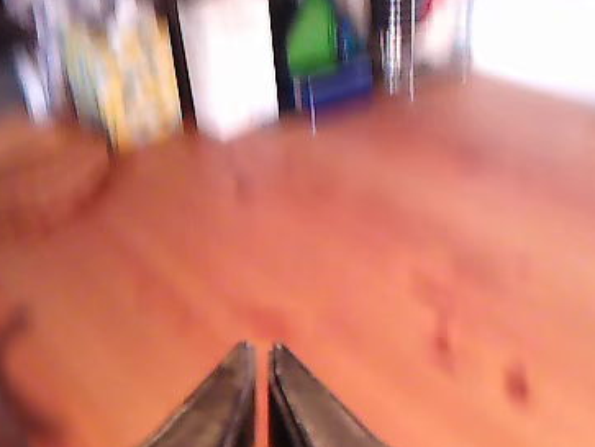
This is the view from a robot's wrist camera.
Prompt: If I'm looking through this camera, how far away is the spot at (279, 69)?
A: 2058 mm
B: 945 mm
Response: B

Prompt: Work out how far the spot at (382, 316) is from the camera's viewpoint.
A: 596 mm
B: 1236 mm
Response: A

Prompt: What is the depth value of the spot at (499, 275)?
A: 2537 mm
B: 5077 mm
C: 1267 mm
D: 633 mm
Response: D

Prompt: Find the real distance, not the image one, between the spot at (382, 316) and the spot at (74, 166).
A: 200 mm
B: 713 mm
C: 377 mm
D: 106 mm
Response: C

